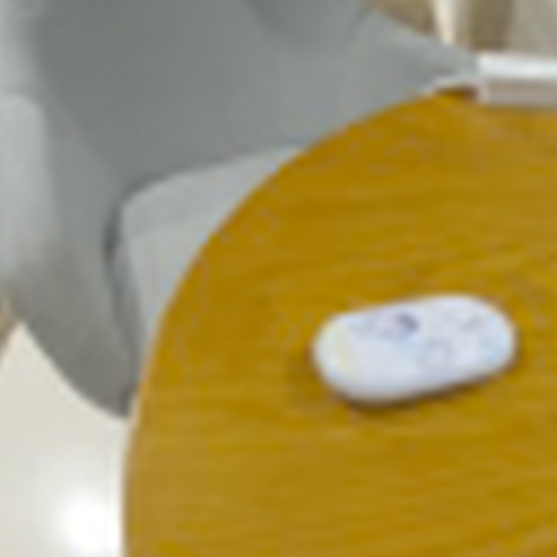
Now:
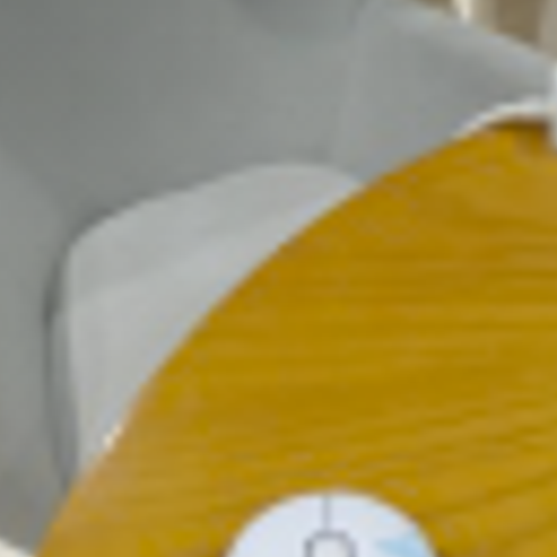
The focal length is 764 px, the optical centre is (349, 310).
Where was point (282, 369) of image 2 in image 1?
[316, 198]
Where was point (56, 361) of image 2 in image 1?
[120, 277]
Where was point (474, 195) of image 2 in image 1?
[425, 126]
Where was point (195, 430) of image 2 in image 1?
[271, 221]
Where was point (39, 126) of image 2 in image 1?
[103, 108]
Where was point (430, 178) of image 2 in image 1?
[400, 117]
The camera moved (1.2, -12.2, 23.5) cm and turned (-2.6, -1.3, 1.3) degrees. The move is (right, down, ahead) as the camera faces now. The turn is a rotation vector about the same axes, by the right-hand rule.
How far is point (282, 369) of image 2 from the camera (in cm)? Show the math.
Same point in image 1: (316, 198)
Lens distortion: small
Corrected for the turn = (316, 198) rotated by (2.6, 1.3, -1.3) degrees = (330, 163)
Shift in y = 163 - 369 = -206 px
Pixels from centre = 163 - 310 = -147 px
Depth = (focal length * move down - pixels from centre * move ahead) / shift = (764 * (-12.2) - (-147) * 23.5) / (-206) = (-9320.8 - (-3454.5)) / (-206) = -5866.3 / (-206) = 28.5 cm
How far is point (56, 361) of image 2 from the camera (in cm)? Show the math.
Same point in image 1: (120, 277)
Lens distortion: too large to triangulate
Depth by eye ≈ 67.4 cm
